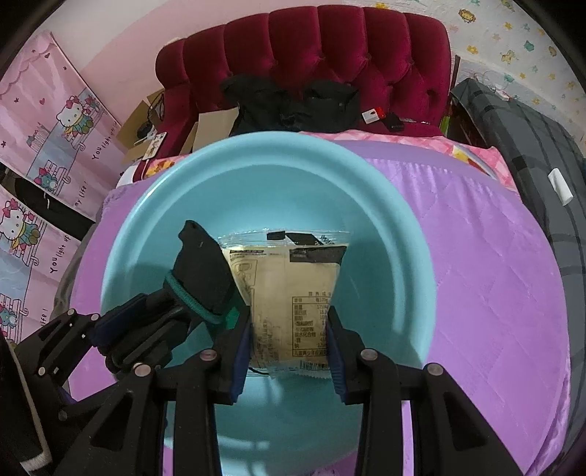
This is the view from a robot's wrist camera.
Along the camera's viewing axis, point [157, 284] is 20.7 centimeters out.
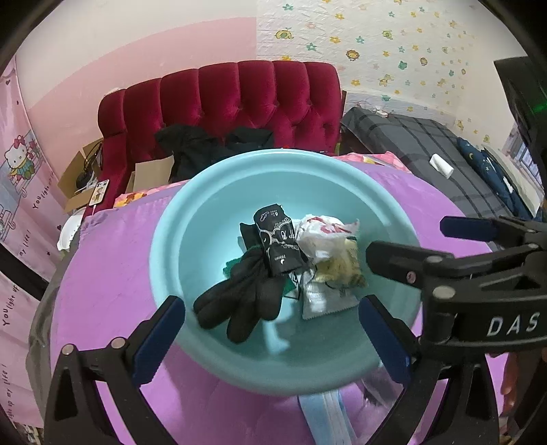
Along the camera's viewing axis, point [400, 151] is 83.6 centimeters out.
